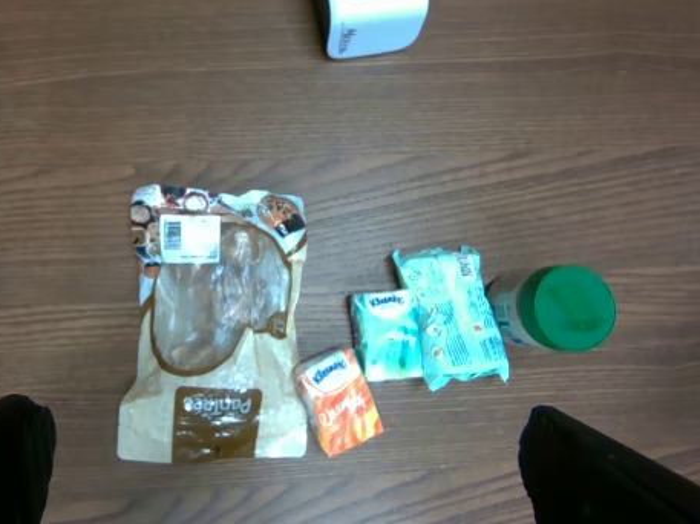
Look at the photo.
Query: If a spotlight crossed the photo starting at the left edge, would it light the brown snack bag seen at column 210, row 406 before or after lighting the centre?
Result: Before
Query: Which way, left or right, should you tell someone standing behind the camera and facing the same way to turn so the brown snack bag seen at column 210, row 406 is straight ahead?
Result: Left
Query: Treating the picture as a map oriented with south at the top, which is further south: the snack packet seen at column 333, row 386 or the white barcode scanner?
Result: The white barcode scanner
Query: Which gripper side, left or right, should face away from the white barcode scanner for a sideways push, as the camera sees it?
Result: Left
